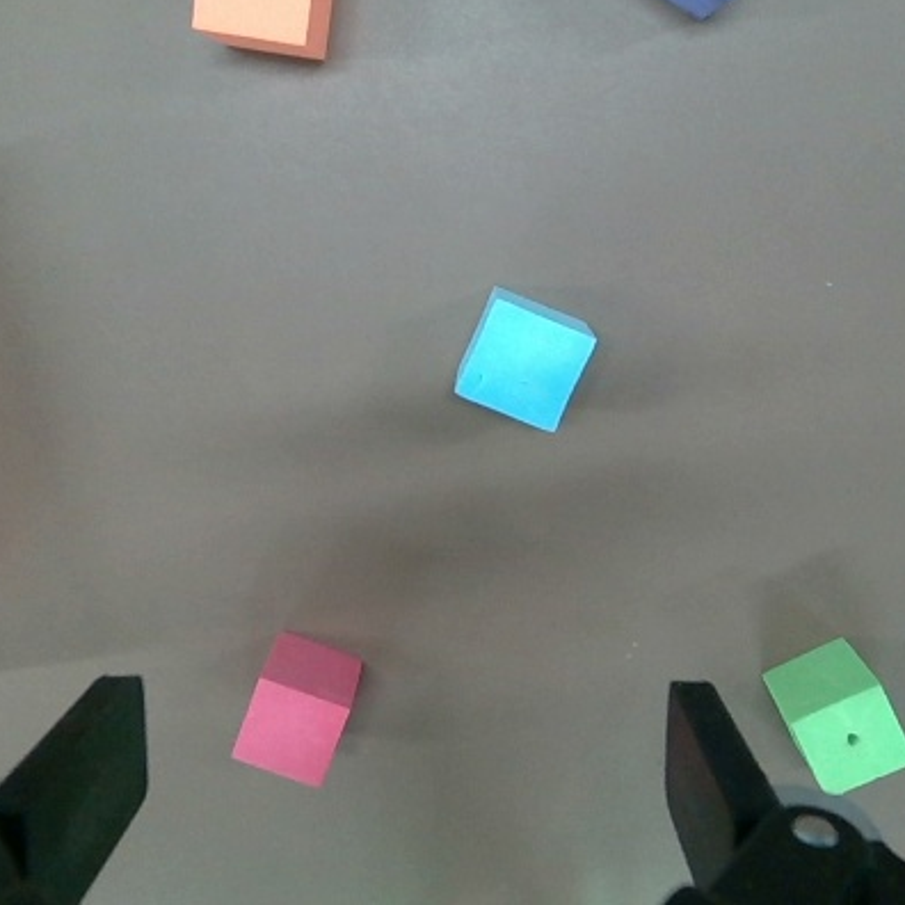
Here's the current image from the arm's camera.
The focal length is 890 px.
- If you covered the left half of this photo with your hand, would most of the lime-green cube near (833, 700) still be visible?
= yes
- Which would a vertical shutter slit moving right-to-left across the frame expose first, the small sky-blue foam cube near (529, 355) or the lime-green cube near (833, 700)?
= the lime-green cube
